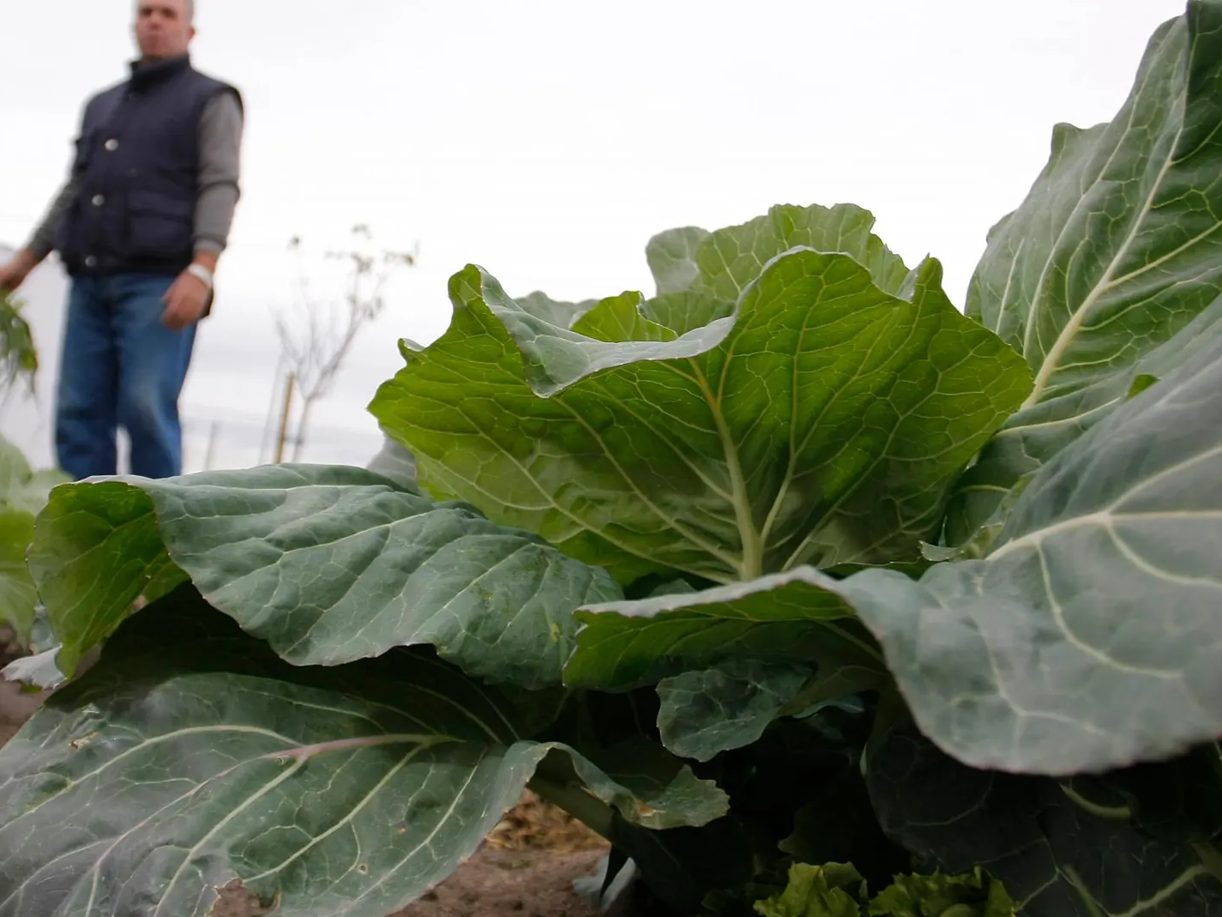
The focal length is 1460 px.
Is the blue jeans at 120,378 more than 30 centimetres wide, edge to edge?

yes

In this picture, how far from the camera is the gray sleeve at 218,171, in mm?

Close to 4365 millimetres.

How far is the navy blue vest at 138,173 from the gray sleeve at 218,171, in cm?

approx 24.4 centimetres

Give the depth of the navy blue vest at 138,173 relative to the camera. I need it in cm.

438.4 centimetres.

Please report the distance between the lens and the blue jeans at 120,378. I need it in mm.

The blue jeans at 120,378 sits about 4421 millimetres away.

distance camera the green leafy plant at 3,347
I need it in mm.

It's 4790 millimetres away.

